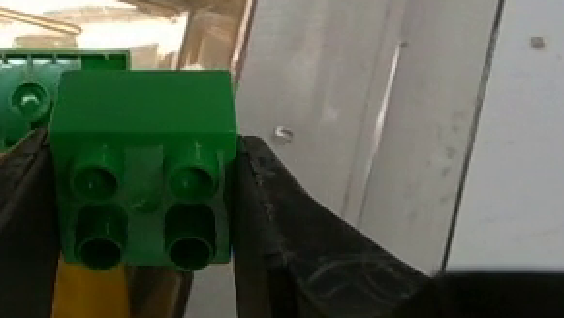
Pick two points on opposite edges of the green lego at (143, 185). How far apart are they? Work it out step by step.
Physical size ≈ 3.6 cm
Opposite edges: (143, 70), (143, 264)
Apparent size = 264 - 70 = 194 px
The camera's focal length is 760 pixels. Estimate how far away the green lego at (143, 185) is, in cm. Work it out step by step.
Depth = focal length × physical size / apparent size = 760 × 3.6 / 194 = 14.1 cm
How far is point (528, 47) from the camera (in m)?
0.297
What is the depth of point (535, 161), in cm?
29.8
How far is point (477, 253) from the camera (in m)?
0.293
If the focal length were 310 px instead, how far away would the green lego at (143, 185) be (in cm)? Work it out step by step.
Depth = focal length × physical size / apparent size = 310 × 3.6 / 194 = 5.8 cm
